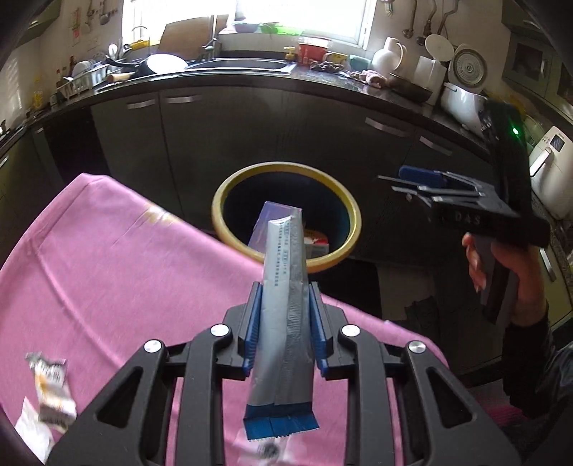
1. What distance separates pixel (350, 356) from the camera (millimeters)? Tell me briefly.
It's 66 mm away.
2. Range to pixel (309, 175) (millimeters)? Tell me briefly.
410 mm, roughly.
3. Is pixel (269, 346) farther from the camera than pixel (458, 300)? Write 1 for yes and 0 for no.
0
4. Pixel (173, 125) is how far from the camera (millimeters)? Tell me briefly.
Roughly 604 mm from the viewpoint.
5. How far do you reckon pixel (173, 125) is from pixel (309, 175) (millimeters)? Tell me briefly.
Around 528 mm, point to point.
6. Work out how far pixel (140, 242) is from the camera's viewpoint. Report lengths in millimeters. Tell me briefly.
About 204 mm.
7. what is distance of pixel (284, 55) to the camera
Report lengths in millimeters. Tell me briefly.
It's roughly 788 mm from the lens.
